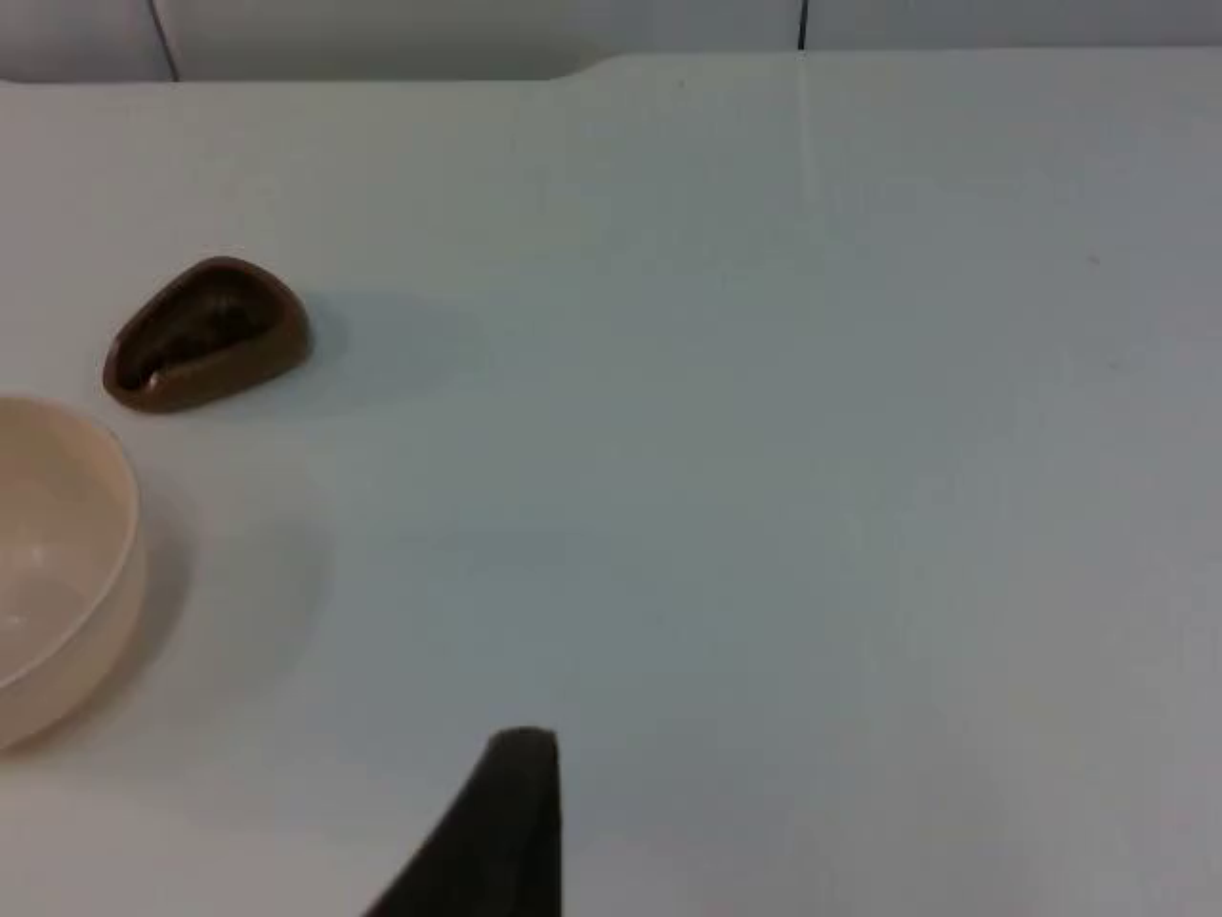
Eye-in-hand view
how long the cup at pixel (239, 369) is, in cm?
Probably 9.1 centimetres.
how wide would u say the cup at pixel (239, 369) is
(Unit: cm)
Looks like 6.1 centimetres.
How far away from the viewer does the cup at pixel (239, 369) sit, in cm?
I'd estimate 53.1 centimetres.
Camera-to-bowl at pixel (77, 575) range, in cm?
Roughly 47.6 centimetres.
